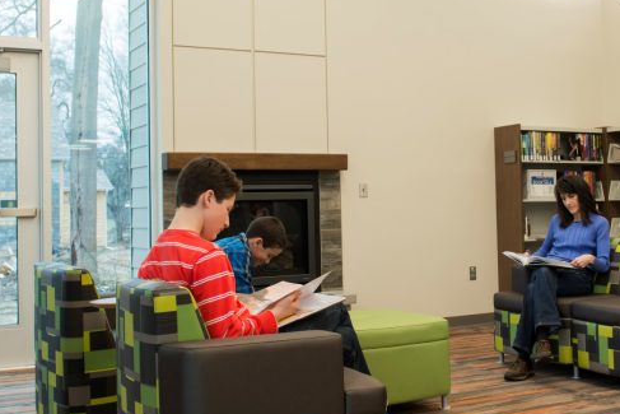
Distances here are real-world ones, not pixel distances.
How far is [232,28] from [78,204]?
5.58 ft

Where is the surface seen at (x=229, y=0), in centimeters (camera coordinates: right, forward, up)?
(-59, 682, 155)

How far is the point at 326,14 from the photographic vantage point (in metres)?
7.21

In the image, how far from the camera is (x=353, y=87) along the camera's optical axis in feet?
24.0

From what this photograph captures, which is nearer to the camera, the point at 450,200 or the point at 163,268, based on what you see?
the point at 163,268

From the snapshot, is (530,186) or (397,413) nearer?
(397,413)

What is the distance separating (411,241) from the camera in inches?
296

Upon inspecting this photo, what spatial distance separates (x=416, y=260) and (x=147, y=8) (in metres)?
2.94

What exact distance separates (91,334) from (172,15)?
3.21 meters

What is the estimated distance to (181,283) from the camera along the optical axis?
2.95m

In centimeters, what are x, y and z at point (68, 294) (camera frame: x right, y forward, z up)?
(-104, 406, -38)

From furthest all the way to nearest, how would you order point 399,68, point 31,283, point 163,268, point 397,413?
1. point 399,68
2. point 31,283
3. point 397,413
4. point 163,268

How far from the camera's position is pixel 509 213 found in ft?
25.2

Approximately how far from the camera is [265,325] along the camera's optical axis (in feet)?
9.98

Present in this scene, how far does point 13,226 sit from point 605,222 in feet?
13.0

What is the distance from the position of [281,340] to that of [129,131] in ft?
13.8

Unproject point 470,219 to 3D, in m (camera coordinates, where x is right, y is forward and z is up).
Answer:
(1.41, 7.79, -0.11)

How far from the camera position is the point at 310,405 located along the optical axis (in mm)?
2871

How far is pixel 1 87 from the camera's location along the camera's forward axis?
634 cm

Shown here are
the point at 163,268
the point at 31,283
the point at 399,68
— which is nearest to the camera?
the point at 163,268

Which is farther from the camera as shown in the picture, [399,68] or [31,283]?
[399,68]

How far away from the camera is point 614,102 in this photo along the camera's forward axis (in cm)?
831

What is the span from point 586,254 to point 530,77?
3.00m
